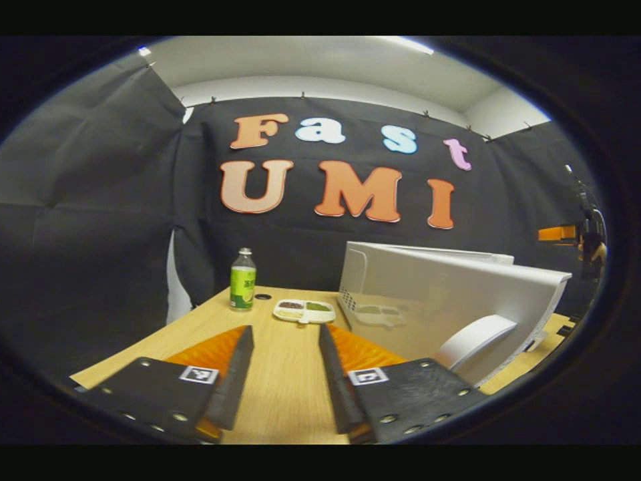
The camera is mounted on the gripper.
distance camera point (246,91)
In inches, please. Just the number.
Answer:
38.1
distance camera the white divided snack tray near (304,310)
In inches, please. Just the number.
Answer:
22.5
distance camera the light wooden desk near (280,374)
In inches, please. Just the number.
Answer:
10.5
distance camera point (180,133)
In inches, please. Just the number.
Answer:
34.3
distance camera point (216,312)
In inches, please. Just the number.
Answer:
18.4
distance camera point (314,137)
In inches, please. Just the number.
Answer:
35.2
